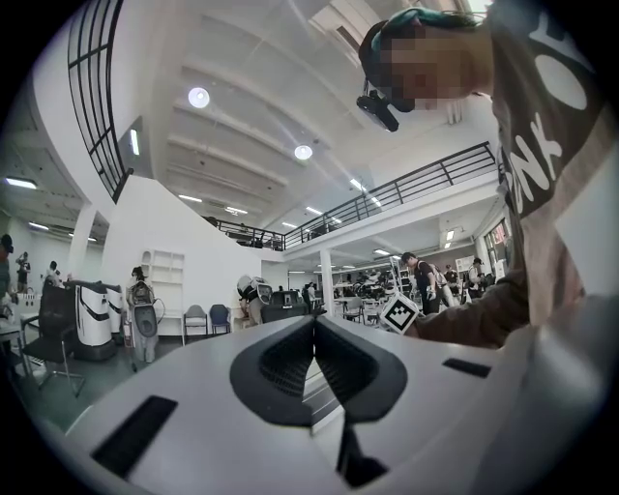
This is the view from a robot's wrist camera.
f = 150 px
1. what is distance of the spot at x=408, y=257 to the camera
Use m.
About 2.34 metres
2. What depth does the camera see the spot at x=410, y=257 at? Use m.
About 2.33 metres
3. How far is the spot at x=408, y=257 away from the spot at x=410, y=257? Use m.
About 0.03 metres
